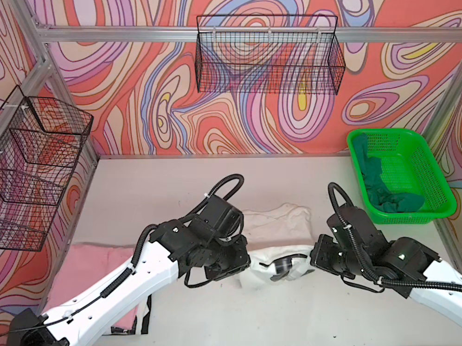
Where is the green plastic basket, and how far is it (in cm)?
(392, 167), 121.5 cm
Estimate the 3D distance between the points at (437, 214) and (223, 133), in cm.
72.2
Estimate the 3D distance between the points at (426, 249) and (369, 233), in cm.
8.7
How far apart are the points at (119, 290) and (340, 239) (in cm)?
36.5
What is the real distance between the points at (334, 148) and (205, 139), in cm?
48.3
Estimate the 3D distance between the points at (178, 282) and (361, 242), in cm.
54.2
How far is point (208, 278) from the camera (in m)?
0.695
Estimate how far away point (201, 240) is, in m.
0.539
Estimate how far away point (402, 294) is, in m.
0.530
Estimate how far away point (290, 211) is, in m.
1.060
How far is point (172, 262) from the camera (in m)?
0.505
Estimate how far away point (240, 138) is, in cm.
123.6
